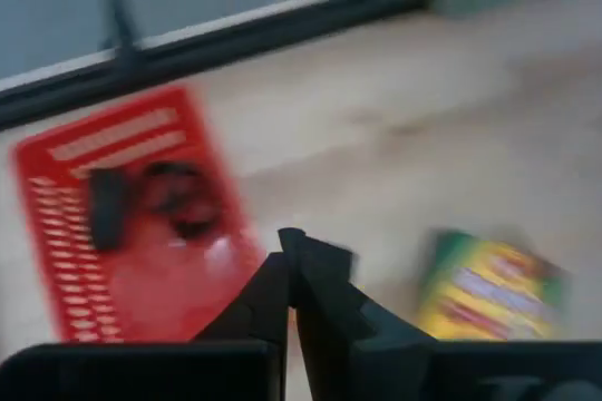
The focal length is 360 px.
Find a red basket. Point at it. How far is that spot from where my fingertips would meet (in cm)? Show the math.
Where the fingertips would meet: at (293, 267), depth ≈ 11.0 cm
Red basket: at (147, 293), depth ≈ 24.0 cm
Ahead = object depth - fingertip depth = 24.0 - 11.0 = 13.0 cm
Right of the fingertips ≈ -8.5 cm
Down from the fingertips ≈ 4.1 cm
Total distance = √(ahead² + right² + down²) = √(13.0² + (-8.5)² + 4.1²) = 16.1 cm
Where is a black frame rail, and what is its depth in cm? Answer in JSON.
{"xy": [139, 68], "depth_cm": 26.4}
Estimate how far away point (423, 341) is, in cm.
5.9
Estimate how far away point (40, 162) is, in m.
0.219
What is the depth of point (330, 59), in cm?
29.5
